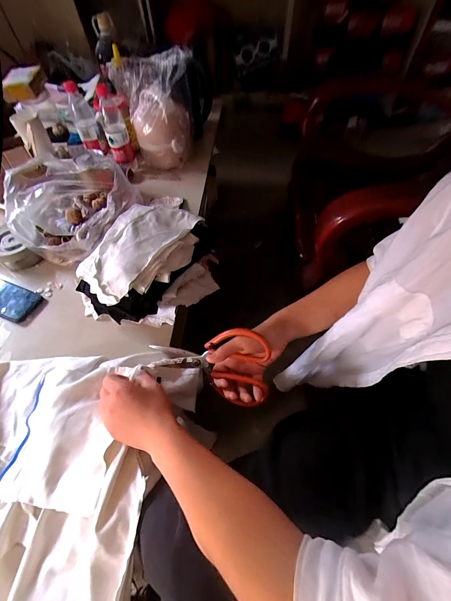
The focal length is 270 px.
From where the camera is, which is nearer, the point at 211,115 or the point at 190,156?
the point at 190,156

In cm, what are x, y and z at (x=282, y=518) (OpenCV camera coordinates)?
(5.5, 21.1, 25.8)

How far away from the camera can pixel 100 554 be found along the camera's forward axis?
1.054ft

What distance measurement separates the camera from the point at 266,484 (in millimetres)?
393

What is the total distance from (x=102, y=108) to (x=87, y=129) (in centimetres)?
10.2

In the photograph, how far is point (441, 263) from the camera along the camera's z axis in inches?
9.51

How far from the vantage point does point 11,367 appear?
0.490 meters

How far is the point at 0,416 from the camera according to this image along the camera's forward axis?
1.464 feet

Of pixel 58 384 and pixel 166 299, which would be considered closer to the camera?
pixel 58 384

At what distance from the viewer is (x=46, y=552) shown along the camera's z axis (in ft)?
1.145

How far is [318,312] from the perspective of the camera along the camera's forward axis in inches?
15.96

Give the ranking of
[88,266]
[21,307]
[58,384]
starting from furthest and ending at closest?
[21,307] → [88,266] → [58,384]

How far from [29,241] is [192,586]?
628 millimetres

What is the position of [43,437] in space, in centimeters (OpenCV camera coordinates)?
(-27.0, 20.3, 39.8)

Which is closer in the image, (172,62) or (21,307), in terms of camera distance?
(21,307)

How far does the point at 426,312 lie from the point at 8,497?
581 mm

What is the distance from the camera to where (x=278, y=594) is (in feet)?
0.692

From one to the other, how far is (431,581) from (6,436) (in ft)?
1.792

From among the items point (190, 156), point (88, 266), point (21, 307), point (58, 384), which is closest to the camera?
point (58, 384)

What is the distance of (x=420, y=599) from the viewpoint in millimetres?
157

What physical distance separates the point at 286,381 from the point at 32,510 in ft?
1.489

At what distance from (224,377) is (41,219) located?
637 millimetres

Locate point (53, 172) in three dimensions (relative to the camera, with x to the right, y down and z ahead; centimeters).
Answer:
(-42.0, -31.2, 65.3)
